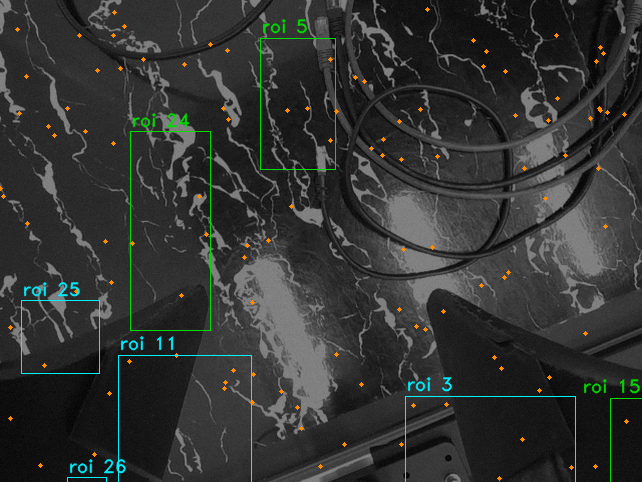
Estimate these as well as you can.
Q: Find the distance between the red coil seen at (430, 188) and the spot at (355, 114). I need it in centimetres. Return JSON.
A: {"answer_cm": 9.1}
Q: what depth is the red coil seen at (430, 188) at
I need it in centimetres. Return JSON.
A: {"answer_cm": 33.4}
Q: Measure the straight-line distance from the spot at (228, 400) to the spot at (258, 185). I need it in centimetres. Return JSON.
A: {"answer_cm": 19.6}
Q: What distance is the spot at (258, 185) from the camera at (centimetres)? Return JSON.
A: {"answer_cm": 34.6}
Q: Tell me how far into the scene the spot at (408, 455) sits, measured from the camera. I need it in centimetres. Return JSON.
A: {"answer_cm": 35.0}
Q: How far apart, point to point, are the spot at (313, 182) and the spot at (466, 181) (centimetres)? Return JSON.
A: {"answer_cm": 13.5}
